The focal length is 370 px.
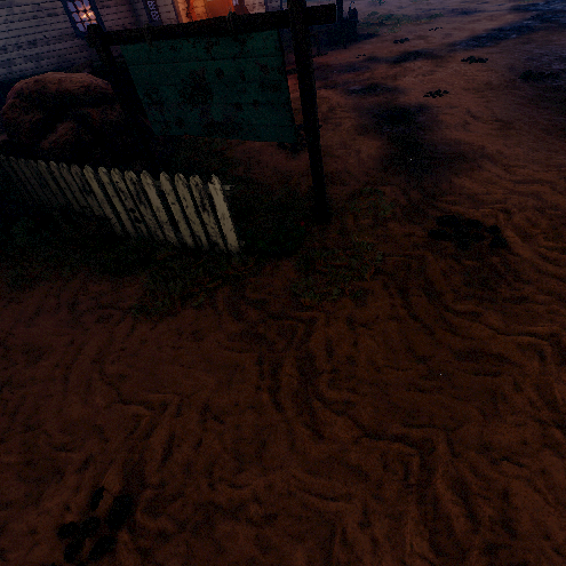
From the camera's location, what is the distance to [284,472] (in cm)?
244

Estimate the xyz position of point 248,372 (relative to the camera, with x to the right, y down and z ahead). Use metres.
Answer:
(-0.26, 0.72, 3.10)

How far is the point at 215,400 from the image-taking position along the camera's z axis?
2.96m

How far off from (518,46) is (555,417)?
1286 centimetres

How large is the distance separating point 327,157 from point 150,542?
18.1 feet

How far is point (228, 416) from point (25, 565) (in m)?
1.35

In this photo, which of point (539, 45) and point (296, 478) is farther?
point (539, 45)

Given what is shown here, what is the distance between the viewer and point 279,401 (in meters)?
2.85

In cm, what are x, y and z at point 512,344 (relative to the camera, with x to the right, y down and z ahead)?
(182, 48, 276)

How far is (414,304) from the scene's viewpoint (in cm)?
329

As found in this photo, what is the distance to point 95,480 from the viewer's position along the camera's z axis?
2.72m

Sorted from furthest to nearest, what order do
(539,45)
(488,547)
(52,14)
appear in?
(52,14) → (539,45) → (488,547)

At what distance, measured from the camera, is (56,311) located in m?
4.26

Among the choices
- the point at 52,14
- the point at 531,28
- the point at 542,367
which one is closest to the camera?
the point at 542,367

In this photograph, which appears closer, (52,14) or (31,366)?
(31,366)

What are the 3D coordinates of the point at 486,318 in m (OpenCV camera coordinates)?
(1.76, 0.30, 3.03)

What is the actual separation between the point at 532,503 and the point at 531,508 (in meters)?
0.03

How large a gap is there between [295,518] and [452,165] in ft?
16.4

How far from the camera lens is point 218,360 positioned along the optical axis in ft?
10.7

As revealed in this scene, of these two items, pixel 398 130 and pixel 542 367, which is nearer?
pixel 542 367

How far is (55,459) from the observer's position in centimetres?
289

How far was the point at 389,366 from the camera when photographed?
2.88 meters

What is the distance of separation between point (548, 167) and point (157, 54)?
17.6 ft
